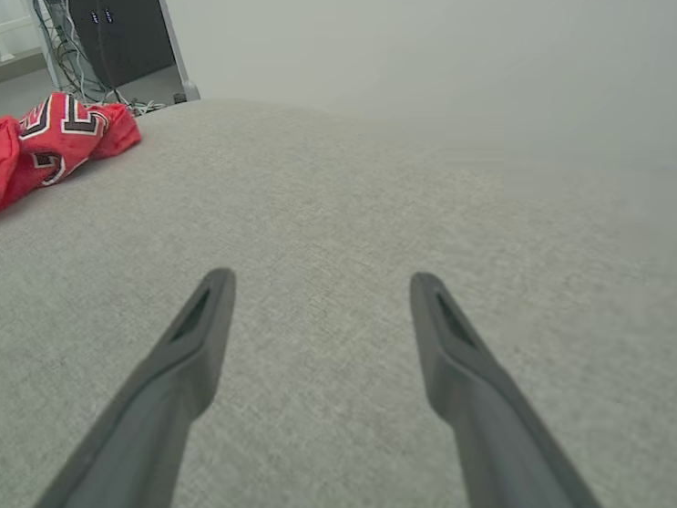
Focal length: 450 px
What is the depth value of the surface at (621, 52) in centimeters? approximately 48.0 cm
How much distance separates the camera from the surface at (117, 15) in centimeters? approximately 155.9 cm
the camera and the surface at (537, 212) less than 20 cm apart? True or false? false
